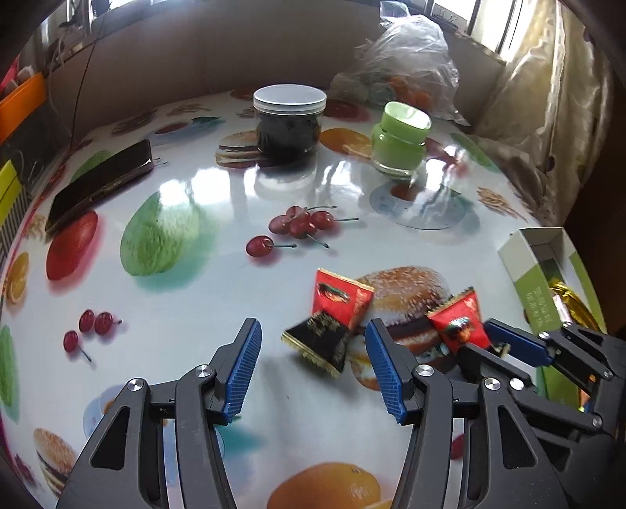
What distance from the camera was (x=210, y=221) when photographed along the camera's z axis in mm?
170

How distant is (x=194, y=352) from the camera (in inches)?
4.75

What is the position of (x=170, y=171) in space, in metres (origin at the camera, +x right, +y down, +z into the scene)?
(-0.140, -0.091, 0.198)

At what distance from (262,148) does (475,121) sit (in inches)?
25.01

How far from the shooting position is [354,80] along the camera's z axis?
297 millimetres

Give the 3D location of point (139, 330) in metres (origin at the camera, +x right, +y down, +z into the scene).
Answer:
(-0.110, 0.043, 0.121)

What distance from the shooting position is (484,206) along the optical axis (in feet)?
0.722

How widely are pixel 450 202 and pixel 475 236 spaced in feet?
0.147

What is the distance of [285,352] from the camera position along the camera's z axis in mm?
127

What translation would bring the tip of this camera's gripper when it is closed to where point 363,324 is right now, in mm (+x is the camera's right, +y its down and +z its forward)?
(32, 2, 9)

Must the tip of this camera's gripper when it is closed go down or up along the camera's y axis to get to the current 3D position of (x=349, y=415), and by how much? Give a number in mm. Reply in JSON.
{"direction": "down", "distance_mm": 48}

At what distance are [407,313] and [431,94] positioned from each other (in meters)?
0.358

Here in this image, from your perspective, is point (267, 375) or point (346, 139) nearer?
point (267, 375)

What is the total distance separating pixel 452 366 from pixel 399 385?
0.296 ft

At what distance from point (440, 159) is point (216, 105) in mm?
330

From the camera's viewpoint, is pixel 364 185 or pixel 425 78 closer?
pixel 364 185

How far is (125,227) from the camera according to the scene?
159 mm

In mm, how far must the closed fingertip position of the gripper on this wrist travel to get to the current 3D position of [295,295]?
24

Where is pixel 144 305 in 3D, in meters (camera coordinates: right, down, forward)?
(-0.110, 0.028, 0.130)

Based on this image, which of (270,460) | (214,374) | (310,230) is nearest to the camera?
(214,374)

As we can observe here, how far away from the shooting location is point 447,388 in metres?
0.063

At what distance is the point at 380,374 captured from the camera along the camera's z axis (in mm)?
90

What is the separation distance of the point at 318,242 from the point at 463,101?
0.624 metres

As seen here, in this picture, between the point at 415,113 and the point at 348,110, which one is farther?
the point at 348,110

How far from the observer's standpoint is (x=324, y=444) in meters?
0.101

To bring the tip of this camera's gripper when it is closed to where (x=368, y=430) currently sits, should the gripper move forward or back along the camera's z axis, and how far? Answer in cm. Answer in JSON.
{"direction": "back", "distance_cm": 2.4}

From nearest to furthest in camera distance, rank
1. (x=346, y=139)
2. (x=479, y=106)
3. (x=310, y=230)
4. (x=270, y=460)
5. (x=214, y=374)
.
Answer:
(x=214, y=374) → (x=270, y=460) → (x=310, y=230) → (x=346, y=139) → (x=479, y=106)
